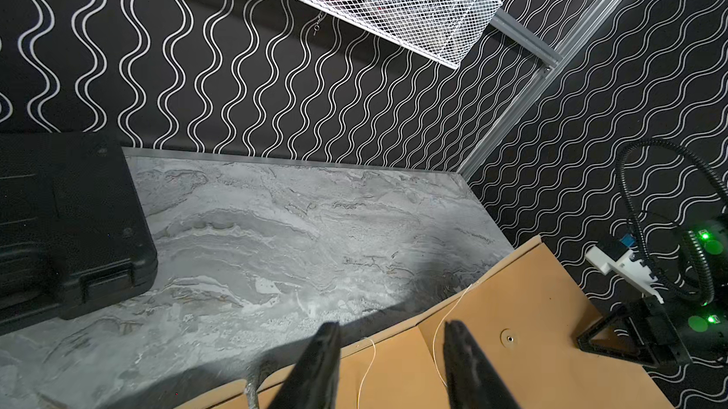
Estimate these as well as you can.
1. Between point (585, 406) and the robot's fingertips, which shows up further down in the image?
point (585, 406)
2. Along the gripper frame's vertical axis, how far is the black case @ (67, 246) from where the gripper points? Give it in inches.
3.2 inches down
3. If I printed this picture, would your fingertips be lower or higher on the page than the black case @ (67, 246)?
lower
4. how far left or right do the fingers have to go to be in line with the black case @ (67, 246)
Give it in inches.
11.4 inches to the left
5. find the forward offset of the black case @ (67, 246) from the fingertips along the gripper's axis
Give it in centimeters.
14.1 centimeters
